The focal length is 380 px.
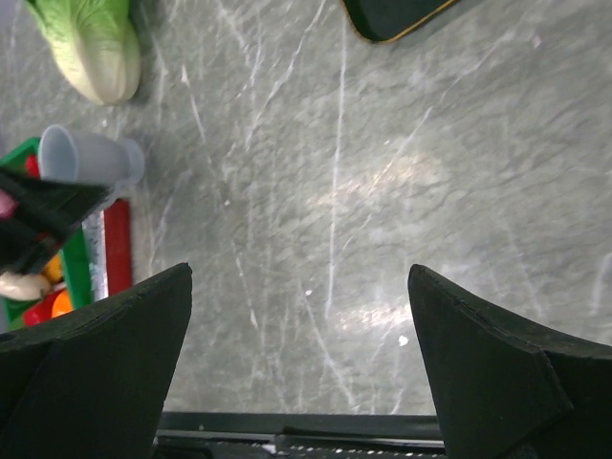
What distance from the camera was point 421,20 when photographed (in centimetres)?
28.6

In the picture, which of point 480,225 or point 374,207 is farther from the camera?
point 374,207

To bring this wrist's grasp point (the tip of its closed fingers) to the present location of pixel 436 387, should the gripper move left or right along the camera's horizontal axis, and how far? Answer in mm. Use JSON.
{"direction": "right", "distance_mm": 44}

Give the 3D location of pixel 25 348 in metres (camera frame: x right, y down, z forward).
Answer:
(-0.052, 0.022, 0.067)

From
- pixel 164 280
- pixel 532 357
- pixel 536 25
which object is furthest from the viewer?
pixel 536 25

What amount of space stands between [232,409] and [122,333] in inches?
17.40

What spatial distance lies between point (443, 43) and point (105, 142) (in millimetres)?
400

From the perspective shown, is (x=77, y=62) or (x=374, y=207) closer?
(x=374, y=207)

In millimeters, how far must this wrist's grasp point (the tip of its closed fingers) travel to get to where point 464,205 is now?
208

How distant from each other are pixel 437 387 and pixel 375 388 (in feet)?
0.916

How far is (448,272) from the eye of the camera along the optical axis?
320 millimetres

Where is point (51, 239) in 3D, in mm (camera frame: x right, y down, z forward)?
(-254, 12, 360)

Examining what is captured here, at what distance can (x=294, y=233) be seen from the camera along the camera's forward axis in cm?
39.7

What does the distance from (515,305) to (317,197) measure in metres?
0.198

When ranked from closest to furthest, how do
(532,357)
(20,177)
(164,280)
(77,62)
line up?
(532,357), (164,280), (20,177), (77,62)

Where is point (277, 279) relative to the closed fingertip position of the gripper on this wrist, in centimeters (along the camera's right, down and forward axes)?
(-3.4, 3.9, 26.7)

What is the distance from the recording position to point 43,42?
59.8cm

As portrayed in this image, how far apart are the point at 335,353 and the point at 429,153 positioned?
0.220 m

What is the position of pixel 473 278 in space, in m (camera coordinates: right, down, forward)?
(0.133, 0.043, 0.311)

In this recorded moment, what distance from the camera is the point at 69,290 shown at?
53.0 cm

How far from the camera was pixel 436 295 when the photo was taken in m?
0.116

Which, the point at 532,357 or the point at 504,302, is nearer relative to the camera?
the point at 532,357

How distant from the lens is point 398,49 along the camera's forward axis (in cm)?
31.9

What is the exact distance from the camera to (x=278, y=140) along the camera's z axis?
0.392 metres

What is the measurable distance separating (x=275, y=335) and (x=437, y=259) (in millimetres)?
205

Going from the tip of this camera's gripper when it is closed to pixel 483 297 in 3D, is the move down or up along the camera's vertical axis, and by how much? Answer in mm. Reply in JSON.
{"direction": "down", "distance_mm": 40}

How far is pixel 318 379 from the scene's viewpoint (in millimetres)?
404
